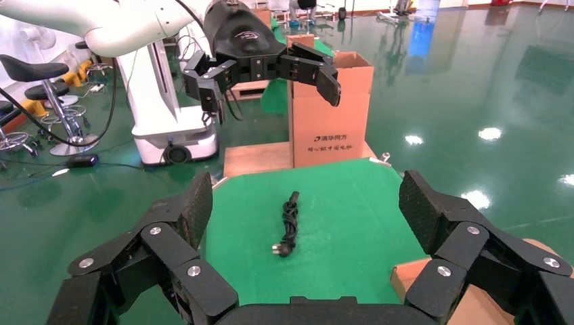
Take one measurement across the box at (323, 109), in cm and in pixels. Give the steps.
Actual span ~ 42.6 cm
Edges: (289, 111), (368, 107)
Apparent span = sqrt((368 - 289)**2 + (111 - 107)**2) = 79 px
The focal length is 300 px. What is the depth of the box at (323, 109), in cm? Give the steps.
Distance from the camera = focal length * actual span / apparent span = 300 * 42.6 / 79 = 161.8 cm
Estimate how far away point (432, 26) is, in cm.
539.7
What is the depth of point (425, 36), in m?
4.847
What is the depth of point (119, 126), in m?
2.971
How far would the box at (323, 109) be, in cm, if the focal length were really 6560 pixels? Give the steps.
Distance from the camera = focal length * actual span / apparent span = 6560 * 42.6 / 79 = 3537.4 cm
